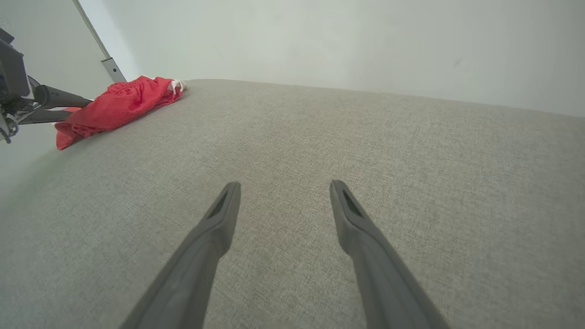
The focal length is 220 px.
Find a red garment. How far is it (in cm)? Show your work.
Position in the image: (140, 95)
Opposite edges: (57, 132), (172, 80)
Size in pixels = sqrt((172 - 57)^2 + (132 - 80)^2) = 126 px
Physical size: about 19.2 cm
Depth = focal length * physical size / size in pixels = 220 * 19.2 / 126 = 33.5 cm
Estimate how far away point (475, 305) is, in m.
0.099
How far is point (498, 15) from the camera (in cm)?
29.6
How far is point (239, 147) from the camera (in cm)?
22.5
